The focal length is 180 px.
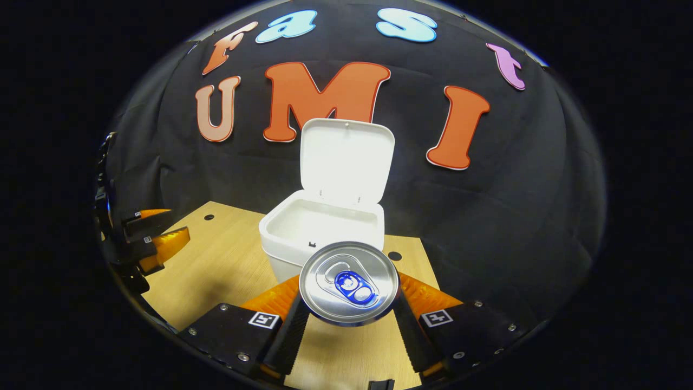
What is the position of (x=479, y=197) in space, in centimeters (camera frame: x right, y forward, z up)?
(49.9, 51.9, 0.8)

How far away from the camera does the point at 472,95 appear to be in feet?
1.001

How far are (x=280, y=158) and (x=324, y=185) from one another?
24.1 centimetres

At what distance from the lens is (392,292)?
0.100 metres

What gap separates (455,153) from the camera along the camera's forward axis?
437 millimetres

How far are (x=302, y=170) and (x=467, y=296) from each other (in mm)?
916

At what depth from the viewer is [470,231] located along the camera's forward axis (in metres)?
0.565

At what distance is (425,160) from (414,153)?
0.044 metres

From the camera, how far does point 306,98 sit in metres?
0.383

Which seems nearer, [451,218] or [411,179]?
[411,179]

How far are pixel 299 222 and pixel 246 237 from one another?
32.7 centimetres

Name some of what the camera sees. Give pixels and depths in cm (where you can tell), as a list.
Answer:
- pop can [349, 283]: 10.5 cm
- bin [319, 238]

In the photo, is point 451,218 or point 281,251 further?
point 451,218

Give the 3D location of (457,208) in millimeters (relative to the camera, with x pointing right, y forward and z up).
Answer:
(425, 572, -39)

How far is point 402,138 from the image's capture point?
43.8 centimetres

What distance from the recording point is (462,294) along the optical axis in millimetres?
575

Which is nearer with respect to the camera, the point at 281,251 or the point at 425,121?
the point at 281,251

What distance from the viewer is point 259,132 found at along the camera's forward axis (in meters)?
0.467
